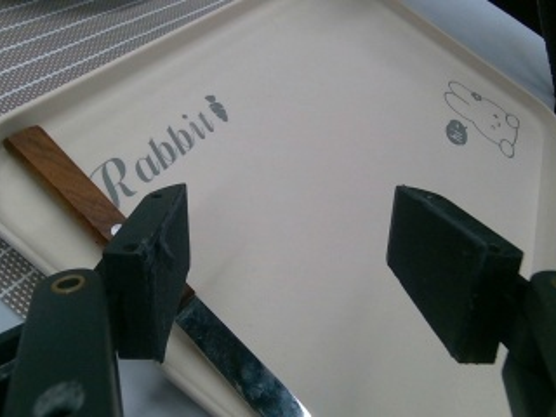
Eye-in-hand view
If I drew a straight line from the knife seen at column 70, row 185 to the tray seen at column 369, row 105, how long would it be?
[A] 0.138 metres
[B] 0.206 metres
B
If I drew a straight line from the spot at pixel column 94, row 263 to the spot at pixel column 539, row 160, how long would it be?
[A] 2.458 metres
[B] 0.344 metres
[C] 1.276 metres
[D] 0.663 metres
B
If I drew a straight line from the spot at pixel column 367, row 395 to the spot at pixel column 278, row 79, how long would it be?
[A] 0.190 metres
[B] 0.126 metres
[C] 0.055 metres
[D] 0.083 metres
A
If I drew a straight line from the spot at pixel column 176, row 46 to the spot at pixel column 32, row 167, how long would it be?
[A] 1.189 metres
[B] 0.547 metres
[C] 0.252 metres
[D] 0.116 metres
D
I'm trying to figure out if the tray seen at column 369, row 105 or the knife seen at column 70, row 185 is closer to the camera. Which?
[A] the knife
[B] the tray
A
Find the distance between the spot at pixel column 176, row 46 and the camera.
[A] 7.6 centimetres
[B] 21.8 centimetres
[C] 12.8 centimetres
B
